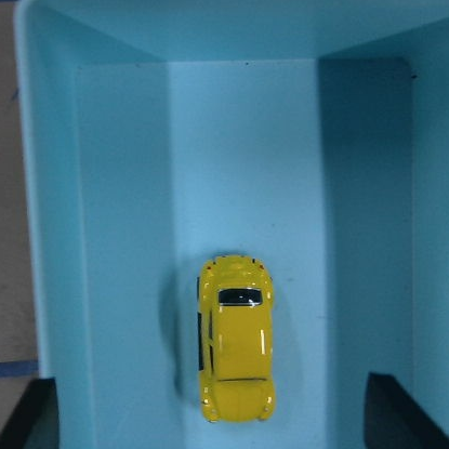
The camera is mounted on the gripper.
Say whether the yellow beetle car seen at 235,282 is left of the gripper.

No

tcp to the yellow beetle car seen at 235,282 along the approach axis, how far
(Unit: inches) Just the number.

5.1

